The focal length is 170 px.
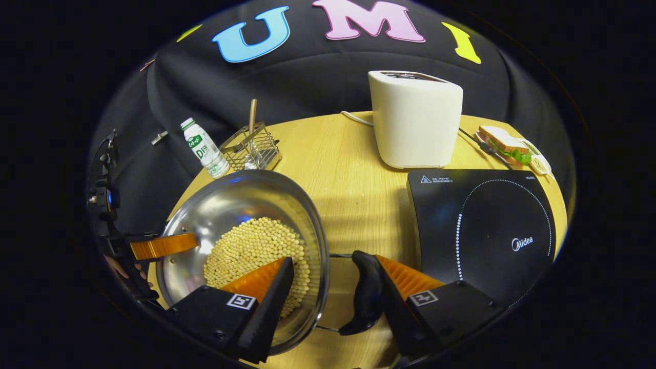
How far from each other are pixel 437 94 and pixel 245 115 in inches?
26.12

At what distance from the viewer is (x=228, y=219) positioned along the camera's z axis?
0.209 meters

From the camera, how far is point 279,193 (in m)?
0.187

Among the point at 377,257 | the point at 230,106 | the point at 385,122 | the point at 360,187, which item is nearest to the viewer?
the point at 377,257

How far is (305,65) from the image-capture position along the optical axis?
0.386m

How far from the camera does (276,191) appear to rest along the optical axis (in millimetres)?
188

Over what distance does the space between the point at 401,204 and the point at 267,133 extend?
0.910 feet

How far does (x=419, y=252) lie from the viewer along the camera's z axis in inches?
4.37

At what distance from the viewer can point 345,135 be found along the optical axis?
357mm

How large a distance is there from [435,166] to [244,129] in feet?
1.201

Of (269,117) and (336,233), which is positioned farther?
(269,117)

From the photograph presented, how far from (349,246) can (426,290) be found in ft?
0.379

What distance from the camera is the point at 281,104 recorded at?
517mm

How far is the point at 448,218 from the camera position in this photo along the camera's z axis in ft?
0.395

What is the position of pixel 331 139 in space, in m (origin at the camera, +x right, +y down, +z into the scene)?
(0.005, -0.127, 0.356)

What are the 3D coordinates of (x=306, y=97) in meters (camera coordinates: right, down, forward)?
(-0.079, -0.369, 0.495)

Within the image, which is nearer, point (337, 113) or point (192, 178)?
point (337, 113)

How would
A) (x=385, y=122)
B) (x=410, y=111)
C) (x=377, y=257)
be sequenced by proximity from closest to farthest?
(x=377, y=257)
(x=410, y=111)
(x=385, y=122)

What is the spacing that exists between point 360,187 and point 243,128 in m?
0.273

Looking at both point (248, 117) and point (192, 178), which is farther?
point (192, 178)

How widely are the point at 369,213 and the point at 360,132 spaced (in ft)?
0.769

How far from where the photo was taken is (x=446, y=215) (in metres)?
0.123

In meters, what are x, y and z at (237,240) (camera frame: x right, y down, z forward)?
(-0.128, 0.081, 0.193)
